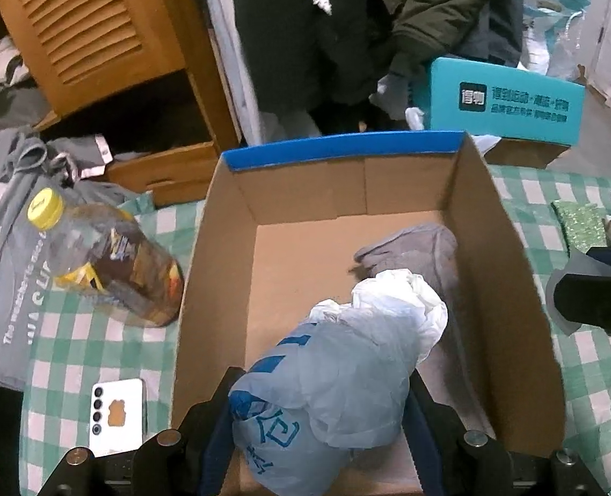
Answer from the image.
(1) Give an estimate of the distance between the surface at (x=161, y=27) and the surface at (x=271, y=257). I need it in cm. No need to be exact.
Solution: Estimated: 52 centimetres.
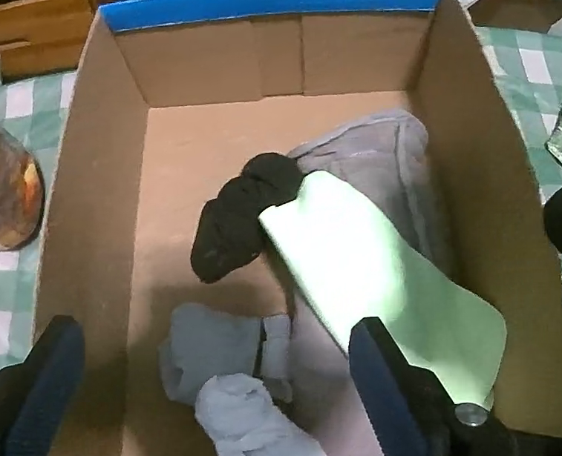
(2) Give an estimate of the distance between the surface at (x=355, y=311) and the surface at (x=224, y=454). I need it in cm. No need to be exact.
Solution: Estimated: 10 centimetres.
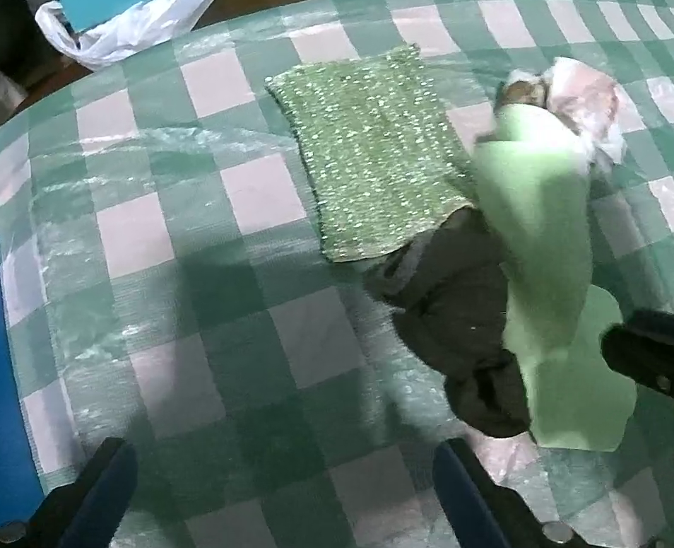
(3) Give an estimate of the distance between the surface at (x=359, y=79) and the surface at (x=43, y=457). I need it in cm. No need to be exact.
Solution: Estimated: 23 centimetres.
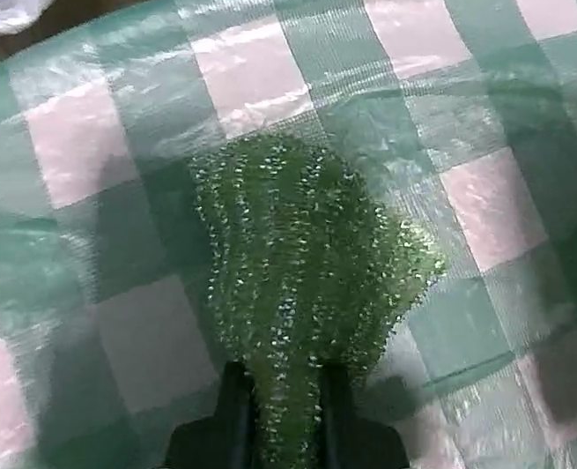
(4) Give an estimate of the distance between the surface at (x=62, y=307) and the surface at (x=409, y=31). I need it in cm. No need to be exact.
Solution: Estimated: 15 centimetres.
